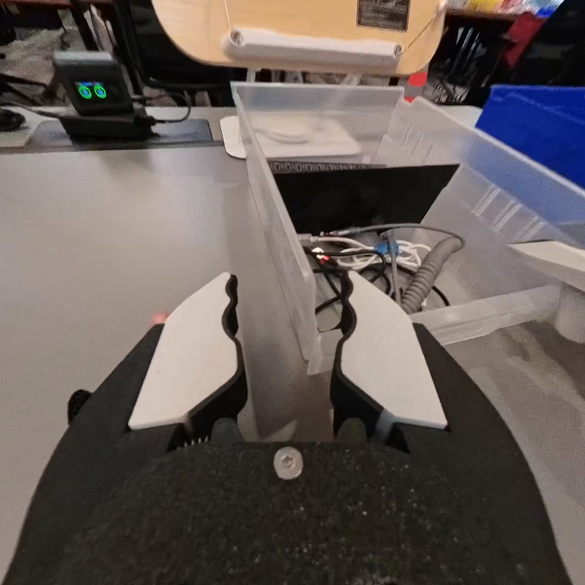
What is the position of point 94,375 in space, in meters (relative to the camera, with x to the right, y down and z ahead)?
(-0.134, 0.056, 0.167)

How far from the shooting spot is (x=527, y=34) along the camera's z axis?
1865 mm

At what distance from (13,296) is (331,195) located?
28.0 cm

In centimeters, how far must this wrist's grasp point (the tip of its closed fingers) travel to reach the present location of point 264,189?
7.6

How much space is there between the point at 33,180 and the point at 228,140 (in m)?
0.257

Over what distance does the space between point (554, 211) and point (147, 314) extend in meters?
0.319

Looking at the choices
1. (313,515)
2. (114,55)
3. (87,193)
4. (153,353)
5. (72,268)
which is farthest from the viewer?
(114,55)

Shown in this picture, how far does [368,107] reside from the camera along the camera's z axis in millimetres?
309

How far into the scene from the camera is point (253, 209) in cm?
29.7

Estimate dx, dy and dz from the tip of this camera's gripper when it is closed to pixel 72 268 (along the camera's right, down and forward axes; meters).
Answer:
(-0.196, -0.012, 0.078)

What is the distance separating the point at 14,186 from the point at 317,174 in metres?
0.355

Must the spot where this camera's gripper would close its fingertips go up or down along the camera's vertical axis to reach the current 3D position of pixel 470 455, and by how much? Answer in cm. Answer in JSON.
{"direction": "down", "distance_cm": 4.6}

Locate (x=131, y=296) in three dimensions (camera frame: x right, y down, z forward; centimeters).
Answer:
(-13.6, 0.3, 20.7)

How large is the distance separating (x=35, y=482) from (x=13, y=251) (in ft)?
0.682

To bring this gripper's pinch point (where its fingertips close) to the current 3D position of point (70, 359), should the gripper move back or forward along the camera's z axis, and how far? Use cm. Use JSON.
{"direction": "forward", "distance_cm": 2.9}

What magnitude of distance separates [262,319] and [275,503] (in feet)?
0.534

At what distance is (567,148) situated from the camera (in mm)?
287

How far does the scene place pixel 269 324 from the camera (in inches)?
7.94

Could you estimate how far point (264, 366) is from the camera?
0.180 metres

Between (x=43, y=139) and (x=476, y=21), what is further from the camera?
(x=476, y=21)

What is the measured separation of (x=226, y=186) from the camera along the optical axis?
32.3cm

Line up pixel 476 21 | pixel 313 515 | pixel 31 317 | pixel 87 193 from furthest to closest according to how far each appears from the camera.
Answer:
1. pixel 476 21
2. pixel 87 193
3. pixel 31 317
4. pixel 313 515

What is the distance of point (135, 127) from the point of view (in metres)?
0.369

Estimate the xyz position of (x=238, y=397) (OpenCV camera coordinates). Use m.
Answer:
(-0.016, 0.031, 0.072)

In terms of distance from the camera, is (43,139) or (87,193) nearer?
(87,193)

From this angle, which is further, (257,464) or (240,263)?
(240,263)

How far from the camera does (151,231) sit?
25.9 centimetres
